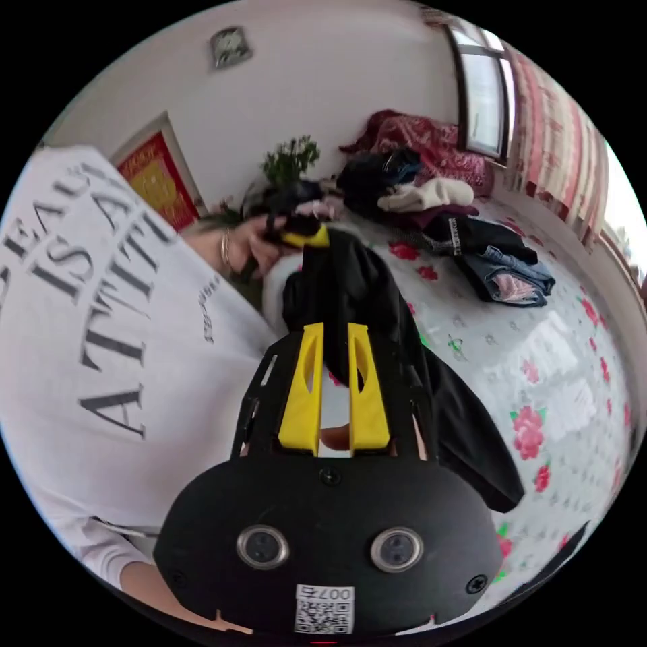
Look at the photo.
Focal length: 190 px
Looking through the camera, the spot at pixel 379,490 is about four centimetres away.
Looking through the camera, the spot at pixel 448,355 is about forty-four centimetres away.
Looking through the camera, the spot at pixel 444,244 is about sixty-four centimetres away.
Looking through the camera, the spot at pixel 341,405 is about forty centimetres away.
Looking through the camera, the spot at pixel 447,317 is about fifty-one centimetres away.
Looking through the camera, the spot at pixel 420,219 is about sixty-two centimetres away.
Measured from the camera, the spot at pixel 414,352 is forty-one centimetres away.
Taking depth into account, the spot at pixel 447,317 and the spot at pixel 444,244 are thirty-six centimetres apart.
